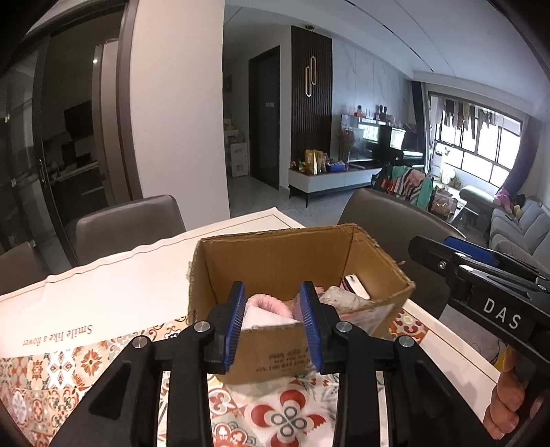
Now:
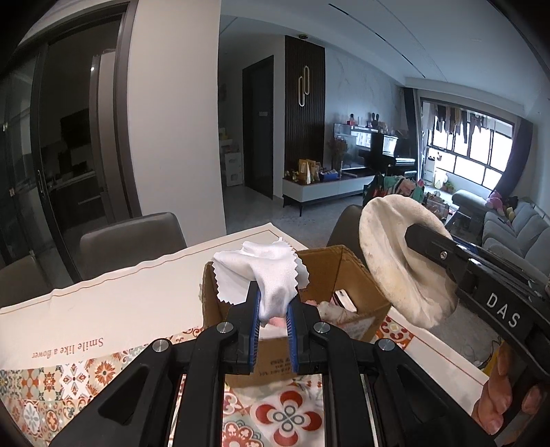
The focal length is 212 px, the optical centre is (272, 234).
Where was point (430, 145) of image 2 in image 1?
[438, 140]
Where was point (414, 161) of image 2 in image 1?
[422, 155]
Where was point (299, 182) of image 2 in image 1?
[306, 172]
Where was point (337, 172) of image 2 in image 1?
[344, 163]
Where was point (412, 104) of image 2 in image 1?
[420, 98]
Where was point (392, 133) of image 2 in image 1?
[399, 127]
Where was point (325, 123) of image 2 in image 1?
[332, 114]
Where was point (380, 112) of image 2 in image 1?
[387, 105]
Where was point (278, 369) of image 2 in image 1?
[278, 364]
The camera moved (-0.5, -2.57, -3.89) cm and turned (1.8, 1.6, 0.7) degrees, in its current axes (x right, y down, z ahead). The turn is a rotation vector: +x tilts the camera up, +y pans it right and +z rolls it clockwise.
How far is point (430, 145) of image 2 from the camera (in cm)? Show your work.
Match in image 1: (438, 140)
Lens distortion: too large to triangulate
Estimated depth ≈ 373.4 cm
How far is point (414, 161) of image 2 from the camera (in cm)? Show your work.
Match in image 1: (422, 155)
Lens distortion: too large to triangulate
Estimated depth ≈ 347.1 cm
